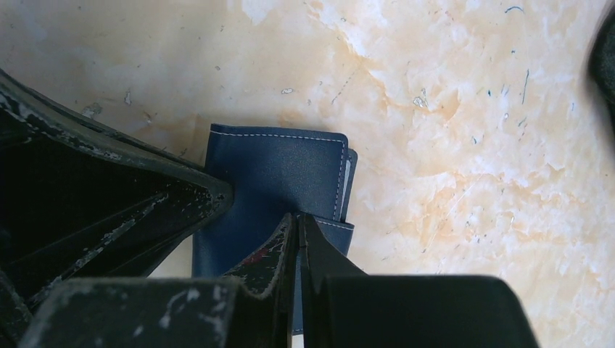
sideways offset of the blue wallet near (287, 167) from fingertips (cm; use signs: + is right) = -0.5
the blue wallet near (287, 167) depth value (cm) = 14.7
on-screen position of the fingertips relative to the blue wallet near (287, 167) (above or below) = below
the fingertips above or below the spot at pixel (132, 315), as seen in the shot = above
